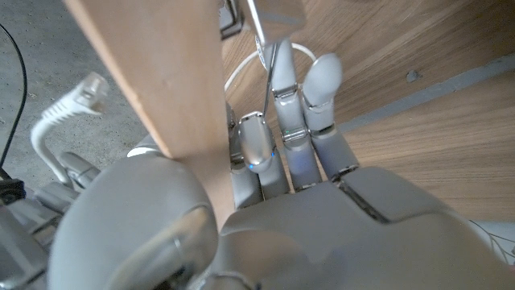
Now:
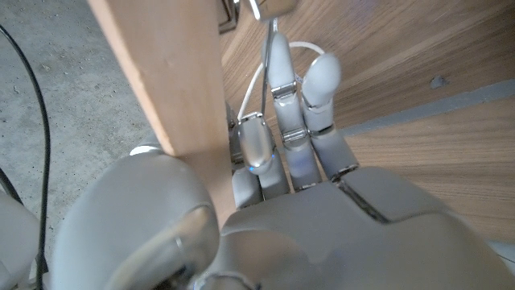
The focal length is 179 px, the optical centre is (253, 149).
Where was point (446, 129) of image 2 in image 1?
[425, 118]
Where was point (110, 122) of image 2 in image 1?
[101, 144]
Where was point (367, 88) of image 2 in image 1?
[350, 87]
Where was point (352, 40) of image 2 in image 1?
[331, 44]
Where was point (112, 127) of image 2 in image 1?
[103, 149]
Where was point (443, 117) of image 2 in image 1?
[422, 107]
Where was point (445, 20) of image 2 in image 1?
[411, 20]
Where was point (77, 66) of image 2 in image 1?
[65, 91]
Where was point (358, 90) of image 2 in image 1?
[342, 90]
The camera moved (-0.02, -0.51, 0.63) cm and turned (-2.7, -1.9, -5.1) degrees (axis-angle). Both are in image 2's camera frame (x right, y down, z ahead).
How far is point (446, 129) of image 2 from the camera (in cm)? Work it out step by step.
In image 1: (425, 118)
Lens distortion: small
With the camera's turn undone = (425, 118) rotated by (2.7, 1.9, 5.1) degrees = (441, 124)
Disparity in x = 441 − 446 = -5 px, too small to triangulate
Depth ≈ 24.6 cm
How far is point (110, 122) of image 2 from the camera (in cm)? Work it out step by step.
In image 1: (101, 144)
Lens distortion: small
With the camera's turn undone = (101, 144) rotated by (2.7, 1.9, 5.1) degrees = (112, 123)
Disparity in x = 112 − 110 = 2 px, too small to triangulate
Depth ≈ 57.4 cm
